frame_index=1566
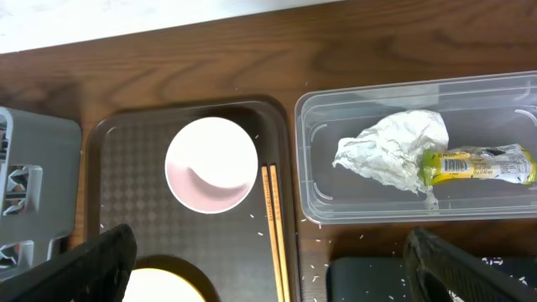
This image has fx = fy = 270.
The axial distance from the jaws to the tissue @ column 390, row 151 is 233 millimetres.
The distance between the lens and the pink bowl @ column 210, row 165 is 380 millimetres.
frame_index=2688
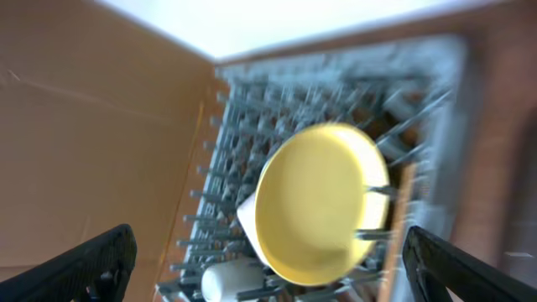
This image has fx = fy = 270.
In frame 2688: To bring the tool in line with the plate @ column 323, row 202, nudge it right.
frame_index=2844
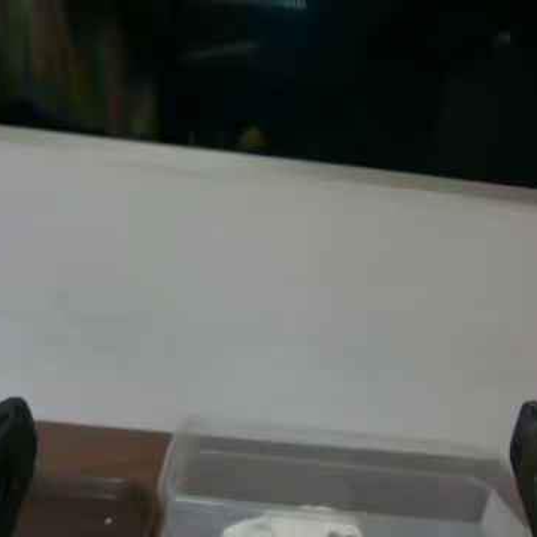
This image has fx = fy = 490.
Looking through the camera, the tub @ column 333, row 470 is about 485 millimetres away.
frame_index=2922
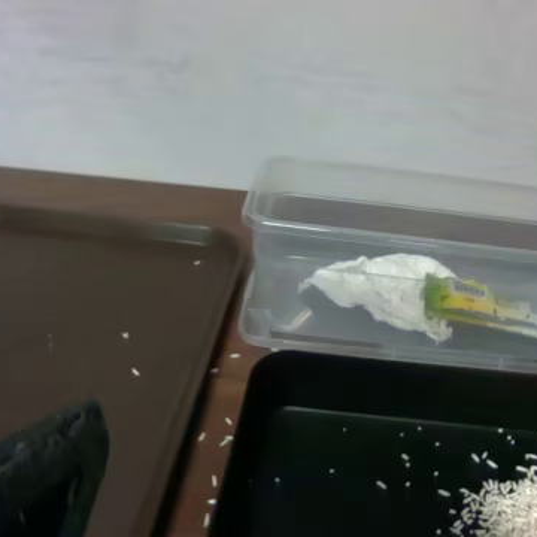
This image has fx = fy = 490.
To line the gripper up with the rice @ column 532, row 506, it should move 107 millimetres to the right and 163 millimetres down.
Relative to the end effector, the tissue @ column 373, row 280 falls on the right.
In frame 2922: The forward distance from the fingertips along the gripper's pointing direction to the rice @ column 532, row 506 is 118 millimetres.
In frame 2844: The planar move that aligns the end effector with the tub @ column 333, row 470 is 65 millimetres to the right and 317 millimetres down.
